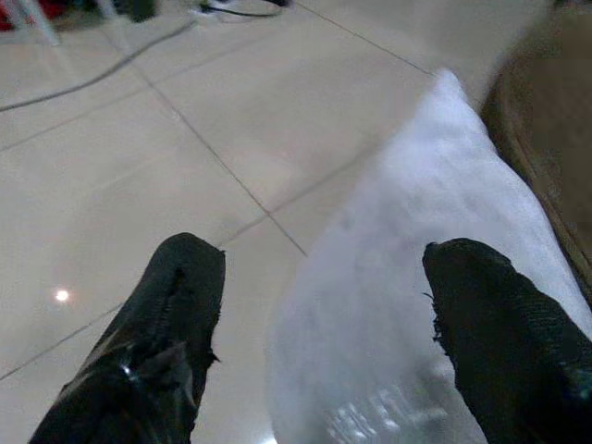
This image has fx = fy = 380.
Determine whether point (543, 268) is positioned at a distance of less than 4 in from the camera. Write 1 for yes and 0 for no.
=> 0
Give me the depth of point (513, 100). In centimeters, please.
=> 27.1 cm
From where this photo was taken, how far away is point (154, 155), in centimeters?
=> 80.4 cm
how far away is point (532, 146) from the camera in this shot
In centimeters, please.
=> 24.0 cm
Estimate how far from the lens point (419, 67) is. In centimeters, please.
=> 88.9 cm
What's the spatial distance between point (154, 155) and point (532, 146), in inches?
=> 28.9 in
